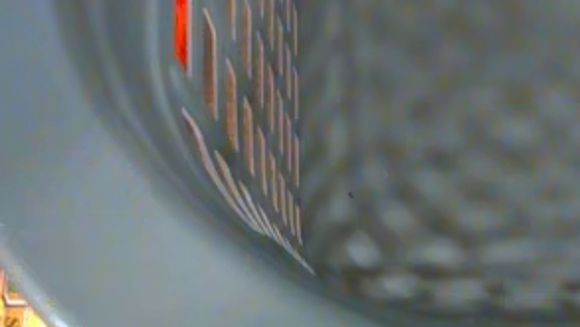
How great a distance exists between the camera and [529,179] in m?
0.32

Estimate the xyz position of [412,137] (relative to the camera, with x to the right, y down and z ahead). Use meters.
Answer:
(0.063, -0.013, 0.333)

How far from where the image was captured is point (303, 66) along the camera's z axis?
342 mm

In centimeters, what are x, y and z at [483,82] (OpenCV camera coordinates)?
(10.1, -4.2, 34.2)

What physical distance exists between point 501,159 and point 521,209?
0.089 feet

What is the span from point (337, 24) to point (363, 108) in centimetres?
5.0

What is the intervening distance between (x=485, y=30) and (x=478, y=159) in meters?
0.07

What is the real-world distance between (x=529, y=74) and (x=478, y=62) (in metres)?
0.03

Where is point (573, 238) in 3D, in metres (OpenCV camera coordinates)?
(0.138, 0.037, 0.312)

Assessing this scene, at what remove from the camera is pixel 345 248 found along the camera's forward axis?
31.4 cm

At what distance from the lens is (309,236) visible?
0.32 m

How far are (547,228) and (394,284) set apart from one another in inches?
3.15

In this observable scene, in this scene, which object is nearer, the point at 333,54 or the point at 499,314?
the point at 499,314

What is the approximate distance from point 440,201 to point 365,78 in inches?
3.00

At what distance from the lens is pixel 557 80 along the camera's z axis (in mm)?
341

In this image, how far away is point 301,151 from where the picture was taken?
329mm

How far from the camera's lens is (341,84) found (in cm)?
34.3

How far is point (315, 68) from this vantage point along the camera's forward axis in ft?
1.13

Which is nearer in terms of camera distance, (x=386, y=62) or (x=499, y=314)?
(x=499, y=314)

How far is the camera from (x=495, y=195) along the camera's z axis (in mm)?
321
